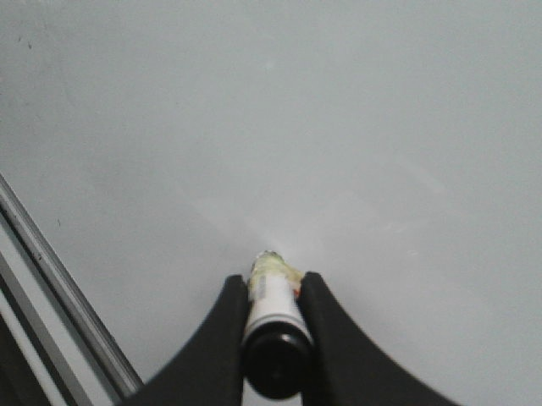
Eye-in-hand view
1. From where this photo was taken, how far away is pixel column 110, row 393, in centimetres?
31.1 centimetres
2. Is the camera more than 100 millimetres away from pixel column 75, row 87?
yes
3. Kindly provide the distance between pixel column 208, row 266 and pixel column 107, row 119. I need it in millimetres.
127 millimetres
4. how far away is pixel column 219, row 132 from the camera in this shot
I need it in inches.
9.1 inches
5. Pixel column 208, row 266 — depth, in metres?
0.243 metres
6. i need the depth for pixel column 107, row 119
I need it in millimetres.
284 millimetres
